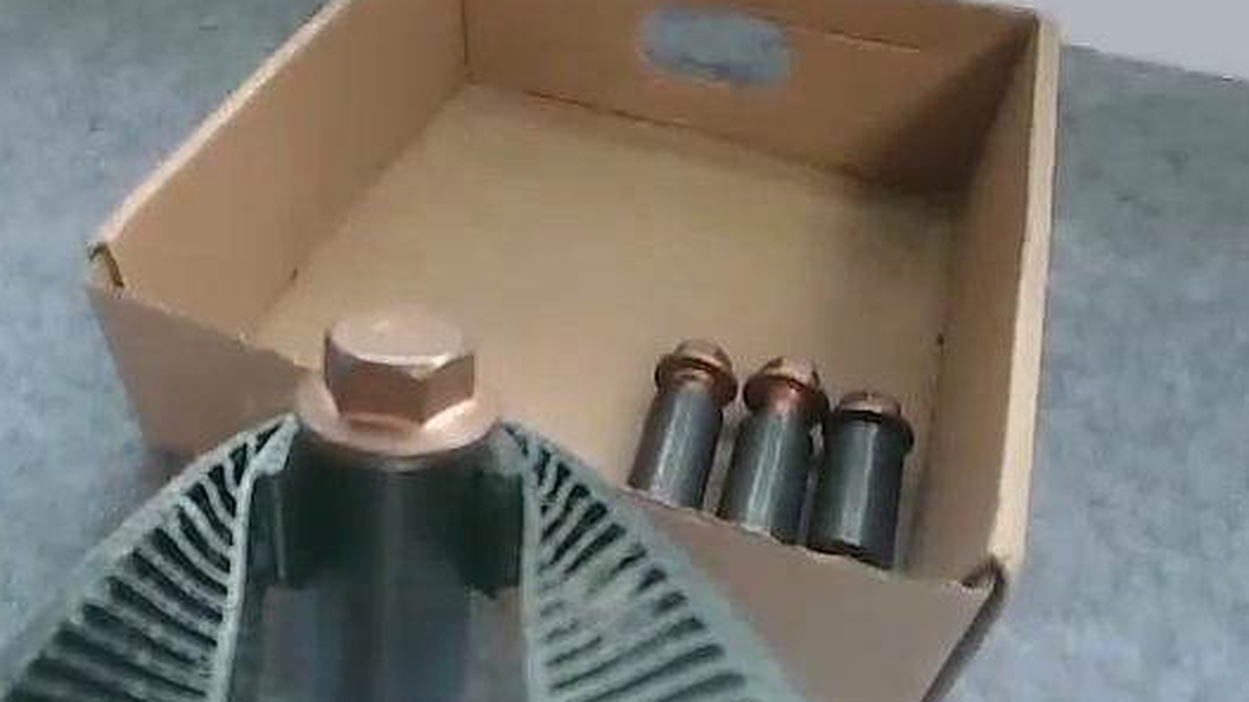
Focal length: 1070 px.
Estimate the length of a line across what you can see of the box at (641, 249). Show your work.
Actual span ≈ 18.6 cm
Edge pixels: (246, 83), (1035, 415)
Apparent span = sqrt((1035 - 246)^2 + (415 - 83)^2) = 856 px
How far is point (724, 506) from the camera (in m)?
0.242
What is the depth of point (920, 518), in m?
0.242
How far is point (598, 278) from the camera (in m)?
0.316
